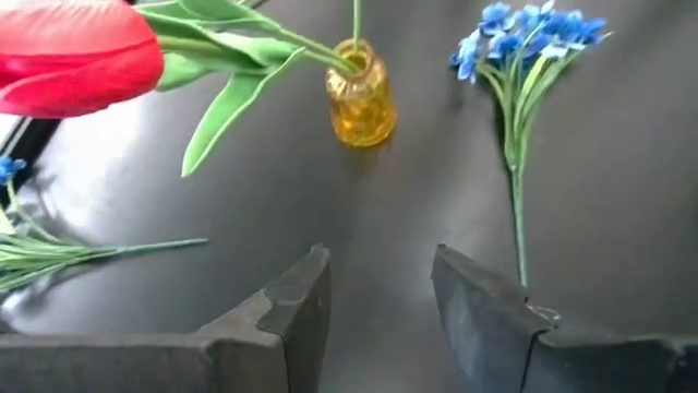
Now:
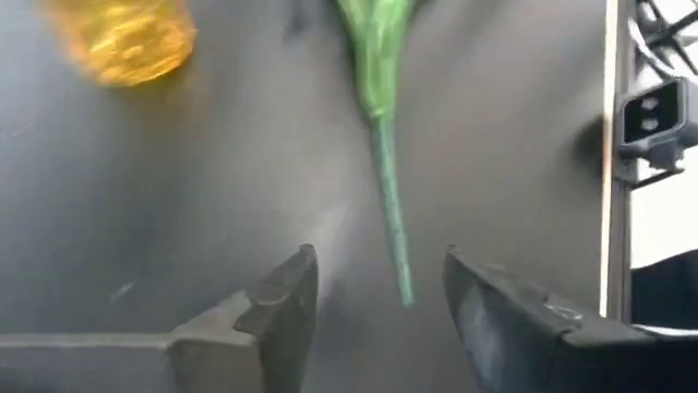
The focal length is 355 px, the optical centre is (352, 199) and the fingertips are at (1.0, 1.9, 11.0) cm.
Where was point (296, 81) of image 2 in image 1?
[456, 143]
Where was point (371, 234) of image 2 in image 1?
[501, 247]
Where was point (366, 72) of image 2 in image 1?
[508, 139]
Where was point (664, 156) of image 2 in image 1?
out of view
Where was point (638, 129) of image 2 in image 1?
out of view
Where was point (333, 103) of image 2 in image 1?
[482, 157]
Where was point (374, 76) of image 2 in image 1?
[513, 142]
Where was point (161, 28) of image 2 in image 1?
[375, 116]
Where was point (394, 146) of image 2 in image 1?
[521, 193]
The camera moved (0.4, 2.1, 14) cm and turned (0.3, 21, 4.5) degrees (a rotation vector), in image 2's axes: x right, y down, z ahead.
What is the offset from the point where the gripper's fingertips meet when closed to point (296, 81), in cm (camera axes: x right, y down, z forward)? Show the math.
In image 1: (456, 143)
Lens distortion: small
With the camera's turn undone = (456, 143) rotated by (-0.3, -21, -4.5) degrees = (319, 144)
Parallax in y = 144 - 81 = 63 px
Pixels from centre = 144 - 199 = -55 px
Depth = (focal length × move down - pixels from centre × move ahead) / parallax = (355 × 2.1 - (-55) × 14) / 63 = (745.5 - (-770)) / 63 = 1515.5 / 63 = 24.1 cm
Right of the camera = (x - centre x) × depth / focal length = (296 - 352) × 24.1 / 355 = -3.8 cm
Down from the camera = (y - centre y) × depth / focal length = (81 - 199) × 24.1 / 355 = -8.0 cm
From the fingertips = (right, down, depth) - fingertips = (-3.8, -8.0, 24.1) - (1.0, 1.9, 11.0) = (-4.8, -9.9, 13.1) cm
Between the fingers? no
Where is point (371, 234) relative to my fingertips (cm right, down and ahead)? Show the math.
In image 1: (501, 247)
Lens distortion: small
With the camera's turn undone = (501, 247) rotated by (-0.3, -21, -4.5) degrees = (366, 239)
Parallax in x = 366 - 371 = -5 px, too small to triangulate
Depth by eye ≈ 22.9 cm
Right of the camera = (x - centre x) × depth / focal length = (371 - 352) × 22.9 / 355 = 1.2 cm
Down from the camera = (y - centre y) × depth / focal length = (234 - 199) × 22.9 / 355 = 2.3 cm
From the fingertips = (right, down, depth) - fingertips = (1.2, 2.3, 22.9) - (1.0, 1.9, 11.0) = (0.2, 0.4, 11.9) cm
Between the fingers? no
